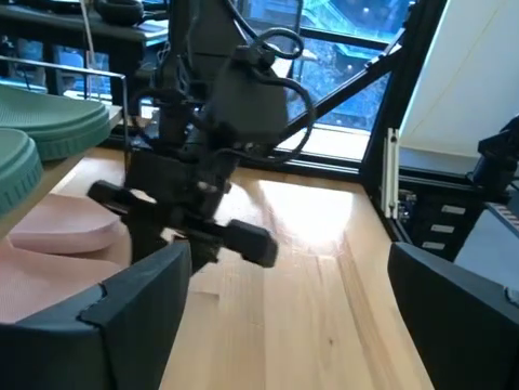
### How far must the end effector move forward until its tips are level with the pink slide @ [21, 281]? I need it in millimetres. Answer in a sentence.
The approach depth from the fingertips to the pink slide @ [21, 281] is about 186 mm.

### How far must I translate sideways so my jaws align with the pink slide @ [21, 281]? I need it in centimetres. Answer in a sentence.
To line the gripper up with the pink slide @ [21, 281], it needs to move 23.8 cm left.

